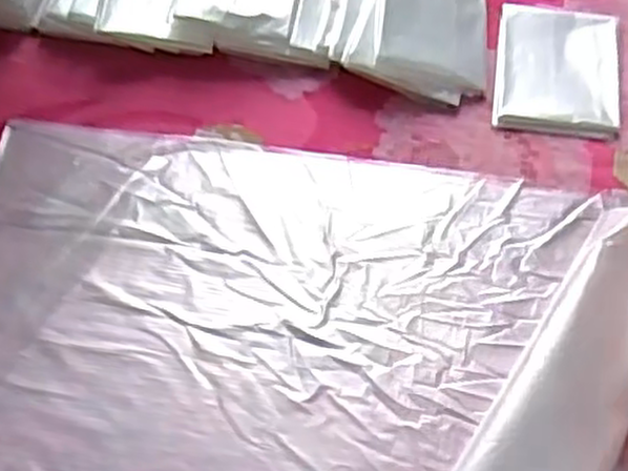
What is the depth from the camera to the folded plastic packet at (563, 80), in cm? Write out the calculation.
Edge pixels: (555, 8), (555, 134)
Actual span across the view ≈ 6.8 cm
Span in pixels = 134 − 8 = 126 px
Focal length ≈ 800 px
Distance from the camera = focal length × actual span / span in pixels = 800 × 6.8 / 126 = 43.2 cm
